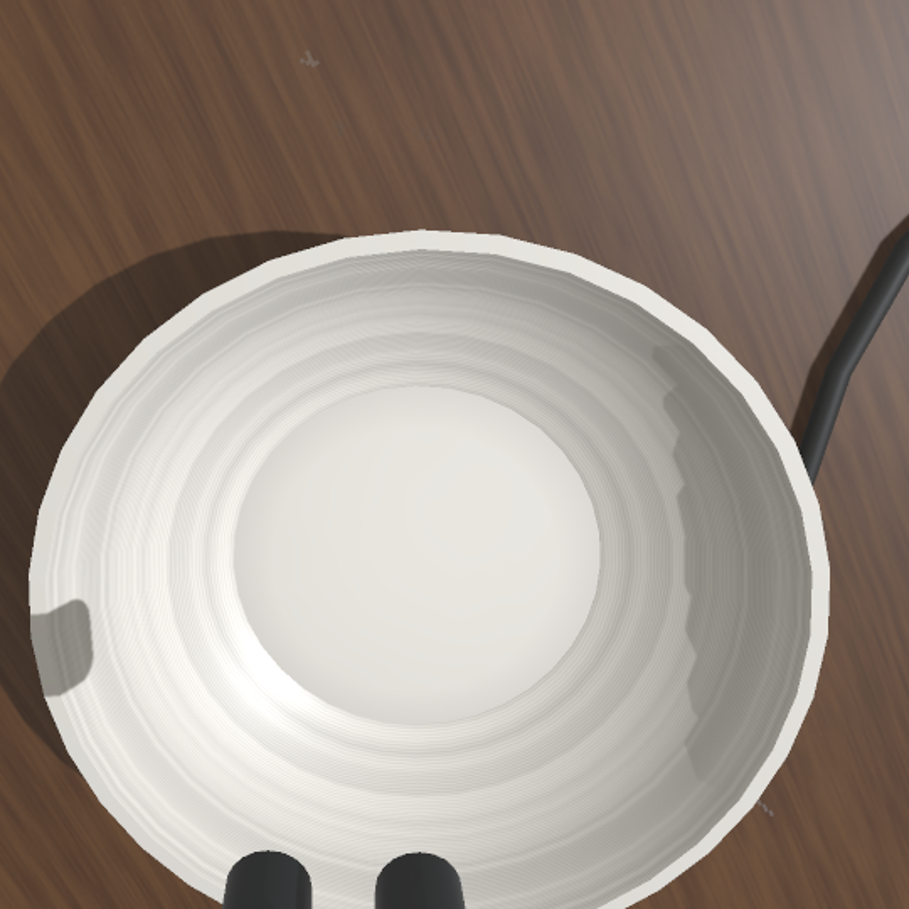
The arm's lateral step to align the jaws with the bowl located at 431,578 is 1.9 cm right.
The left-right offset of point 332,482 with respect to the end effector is 0.2 cm left.
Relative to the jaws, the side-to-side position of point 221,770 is 2.5 cm left.
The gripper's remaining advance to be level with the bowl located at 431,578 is 10.4 cm.
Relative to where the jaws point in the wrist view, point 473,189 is 7.7 cm up.
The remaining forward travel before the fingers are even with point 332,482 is 10.4 cm.
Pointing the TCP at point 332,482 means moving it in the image up.
